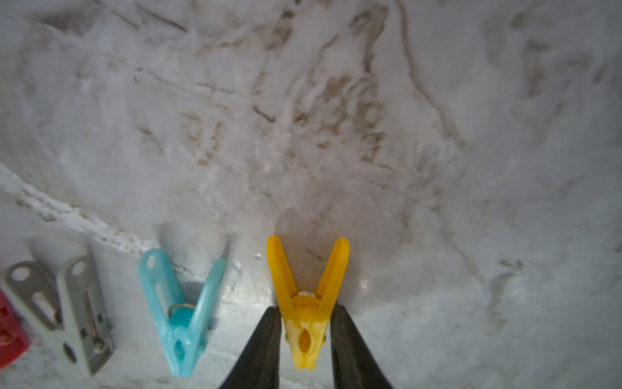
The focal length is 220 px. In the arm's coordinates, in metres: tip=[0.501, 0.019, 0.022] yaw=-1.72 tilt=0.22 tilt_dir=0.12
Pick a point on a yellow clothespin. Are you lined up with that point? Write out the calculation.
Yellow clothespin: at (305, 308)
Going straight down, the gripper lands at: (308, 318)
Gap right in the picture ~ -0.001 m
Gap up in the picture ~ 0.011 m
Picture right, in the arm's axes = (cos(yaw), sin(yaw)) = (cos(-1.72), sin(-1.72)) = (-0.149, -0.989)
Picture up, in the arm's axes = (-sin(yaw), cos(yaw)) = (0.989, -0.149)
Move = gap right * picture right + gap up * picture up = -0.001 * (-0.149, -0.989) + 0.011 * (0.989, -0.149) = (0.011, -0.001) m
Goal = tip + move = (0.501, 0.019) + (0.011, -0.001) = (0.512, 0.018) m
Distance to move = sqrt(0.011**2 + (-0.001)**2) = 0.011 m
Lined up (within 0.02 m)? 0.011 < 0.02, so yes
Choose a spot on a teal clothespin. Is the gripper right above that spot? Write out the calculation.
Teal clothespin: at (182, 320)
Going straight down, the gripper lands at: (308, 318)
Gap right in the picture ~ -0.052 m
Gap up in the picture ~ 0.002 m
Picture right, in the arm's axes = (cos(yaw), sin(yaw)) = (cos(-1.72), sin(-1.72)) = (-0.149, -0.989)
Picture up, in the arm's axes = (-sin(yaw), cos(yaw)) = (0.989, -0.149)
Move = gap right * picture right + gap up * picture up = -0.052 * (-0.149, -0.989) + 0.002 * (0.989, -0.149) = (0.010, 0.051) m
Goal = tip + move = (0.501, 0.019) + (0.010, 0.051) = (0.511, 0.070) m
Distance to move = sqrt(0.010**2 + 0.051**2) = 0.052 m
Lined up (within 0.02 m)? 0.052 >= 0.02, so no
